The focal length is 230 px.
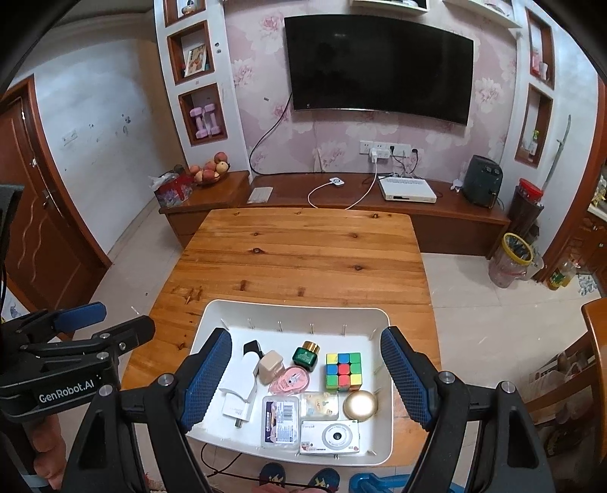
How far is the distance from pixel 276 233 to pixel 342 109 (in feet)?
3.084

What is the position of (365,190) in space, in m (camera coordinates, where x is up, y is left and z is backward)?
(0.447, -0.335, -1.266)

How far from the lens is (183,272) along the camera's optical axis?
55.0 cm

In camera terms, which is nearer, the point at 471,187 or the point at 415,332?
the point at 415,332

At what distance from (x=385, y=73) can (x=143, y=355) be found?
150.7 centimetres

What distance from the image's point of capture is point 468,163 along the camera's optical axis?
1196mm

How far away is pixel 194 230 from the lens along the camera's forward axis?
1.260 m

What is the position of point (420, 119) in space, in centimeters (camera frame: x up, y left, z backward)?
(88.2, -67.1, -106.7)

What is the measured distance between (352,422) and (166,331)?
41.4 cm

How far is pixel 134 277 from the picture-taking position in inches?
56.84

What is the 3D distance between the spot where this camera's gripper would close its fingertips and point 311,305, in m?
0.337

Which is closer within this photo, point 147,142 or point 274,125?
point 274,125

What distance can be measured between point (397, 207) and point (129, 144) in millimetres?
2433

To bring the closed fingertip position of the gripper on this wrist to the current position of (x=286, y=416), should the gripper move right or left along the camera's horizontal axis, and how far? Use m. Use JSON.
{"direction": "left", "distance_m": 0.031}

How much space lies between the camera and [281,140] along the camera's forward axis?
1.299m

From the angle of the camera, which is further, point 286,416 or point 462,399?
point 286,416

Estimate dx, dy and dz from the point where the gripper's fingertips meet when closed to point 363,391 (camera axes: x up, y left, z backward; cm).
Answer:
(-15.9, -8.8, -19.7)

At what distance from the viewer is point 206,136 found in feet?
4.013

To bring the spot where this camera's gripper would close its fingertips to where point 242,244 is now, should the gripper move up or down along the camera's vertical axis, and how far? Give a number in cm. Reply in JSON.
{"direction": "up", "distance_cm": 10.0}

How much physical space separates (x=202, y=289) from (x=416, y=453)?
547 mm

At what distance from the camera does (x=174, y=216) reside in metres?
1.185

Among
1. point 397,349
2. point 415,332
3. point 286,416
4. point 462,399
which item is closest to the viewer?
point 462,399

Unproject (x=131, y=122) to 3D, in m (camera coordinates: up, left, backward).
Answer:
(1.448, 1.748, -1.479)

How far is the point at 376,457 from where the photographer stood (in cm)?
23.1

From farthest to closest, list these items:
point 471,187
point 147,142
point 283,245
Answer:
point 147,142 → point 471,187 → point 283,245

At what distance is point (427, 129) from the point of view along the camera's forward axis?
1106 millimetres

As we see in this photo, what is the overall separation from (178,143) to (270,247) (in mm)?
2720
